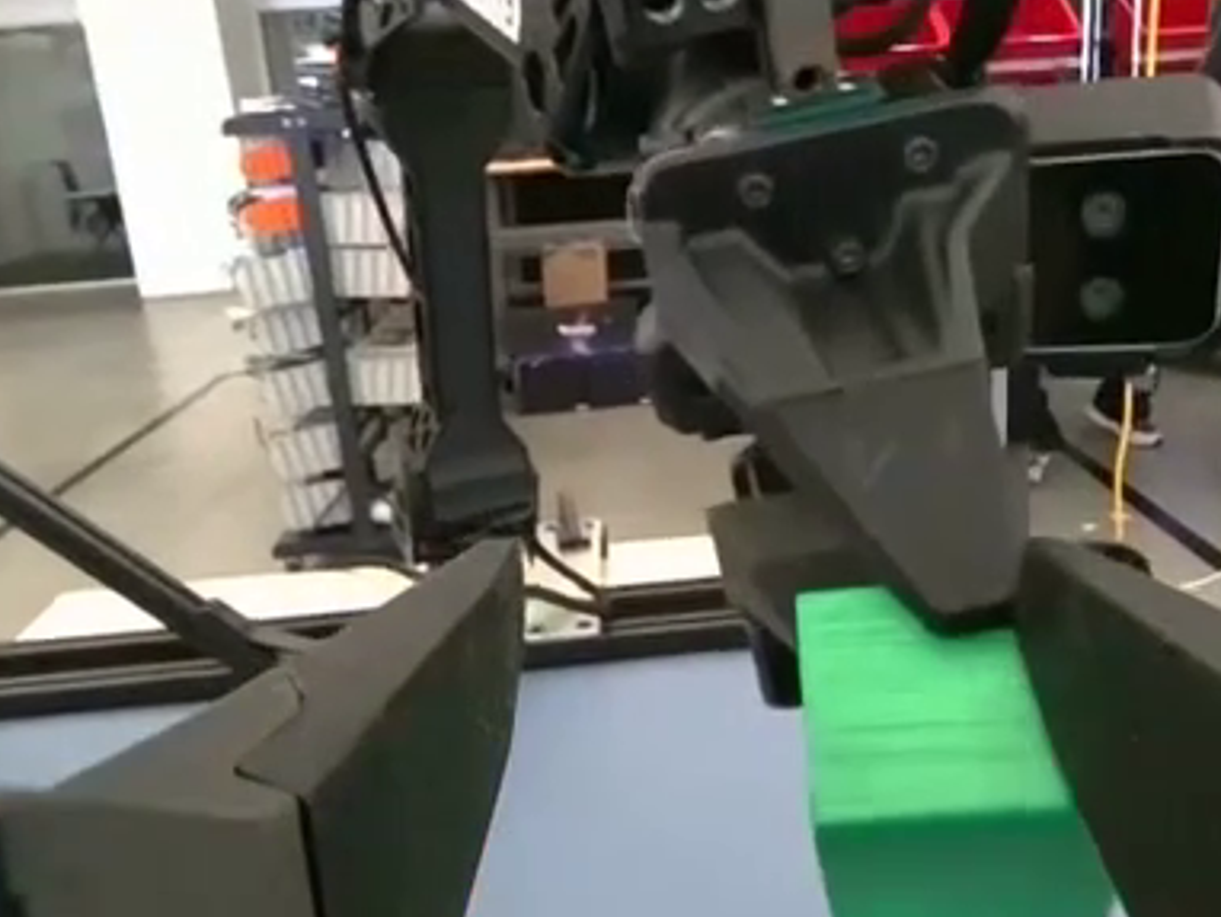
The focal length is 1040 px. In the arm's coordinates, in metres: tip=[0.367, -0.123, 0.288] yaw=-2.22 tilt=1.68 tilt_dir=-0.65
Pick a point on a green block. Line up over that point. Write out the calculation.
Green block: pixel (957, 848)
Going straight down, the gripper lands at: (777, 721)
Offset right in the picture ≈ 0.017 m
Offset up in the picture ≈ -0.012 m
Picture right, in the arm's axes = (cos(yaw), sin(yaw)) = (cos(-2.22), sin(-2.22)) = (-0.605, -0.797)
Picture up, in the arm's axes = (-sin(yaw), cos(yaw)) = (0.797, -0.605)
Move = offset right × picture right + offset up × picture up = 0.017 × (-0.605, -0.797) + (-0.012) × (0.797, -0.605) = (-0.020, -0.006) m
Goal = tip + move = (0.367, -0.123) + (-0.020, -0.006) = (0.347, -0.129) m
Length of the move = √((-0.020)² + (-0.006)²) = 0.021 m
Lined up before the move (within 0.02 m)? 0.021 ≥ 0.02, so no
